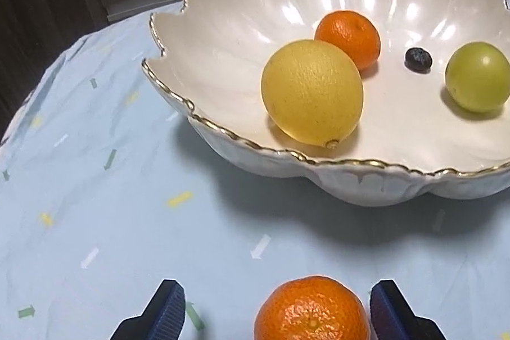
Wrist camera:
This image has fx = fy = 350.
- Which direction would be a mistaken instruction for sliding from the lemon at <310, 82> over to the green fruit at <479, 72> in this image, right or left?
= left
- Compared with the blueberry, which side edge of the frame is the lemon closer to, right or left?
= left
